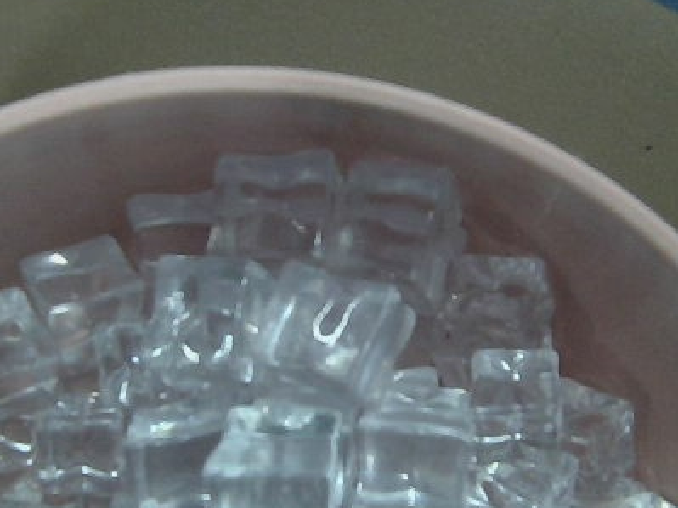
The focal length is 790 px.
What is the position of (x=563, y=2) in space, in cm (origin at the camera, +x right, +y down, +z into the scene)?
(5.7, -6.4, 20.6)

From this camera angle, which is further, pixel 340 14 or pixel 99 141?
pixel 340 14

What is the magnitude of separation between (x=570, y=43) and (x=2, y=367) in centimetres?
15.9

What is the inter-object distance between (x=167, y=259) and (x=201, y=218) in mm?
12

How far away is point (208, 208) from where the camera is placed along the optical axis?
0.528 ft

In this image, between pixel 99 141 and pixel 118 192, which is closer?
pixel 99 141

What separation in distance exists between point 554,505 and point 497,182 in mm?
75

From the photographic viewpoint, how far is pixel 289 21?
0.21 m

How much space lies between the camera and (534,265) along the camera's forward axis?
164 millimetres

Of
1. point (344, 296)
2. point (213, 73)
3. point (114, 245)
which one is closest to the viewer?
point (213, 73)

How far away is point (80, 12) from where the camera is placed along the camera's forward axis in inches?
8.12

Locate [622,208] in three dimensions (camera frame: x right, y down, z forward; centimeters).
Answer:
(4.1, -0.7, 11.6)

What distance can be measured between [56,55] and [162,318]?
3.62 inches

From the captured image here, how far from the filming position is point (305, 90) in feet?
0.37

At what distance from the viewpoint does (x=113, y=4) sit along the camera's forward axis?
8.11 inches

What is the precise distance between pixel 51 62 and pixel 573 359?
0.15 m

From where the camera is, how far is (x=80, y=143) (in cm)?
12.8

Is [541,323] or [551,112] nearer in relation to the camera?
[541,323]

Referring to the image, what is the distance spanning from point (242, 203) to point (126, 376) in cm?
4.5

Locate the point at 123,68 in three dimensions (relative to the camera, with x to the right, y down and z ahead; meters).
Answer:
(-0.057, -0.048, 0.209)

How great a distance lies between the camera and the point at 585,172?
11.5 cm

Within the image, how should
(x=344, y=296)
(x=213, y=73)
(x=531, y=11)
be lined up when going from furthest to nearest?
1. (x=531, y=11)
2. (x=344, y=296)
3. (x=213, y=73)

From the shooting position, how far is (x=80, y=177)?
0.15m
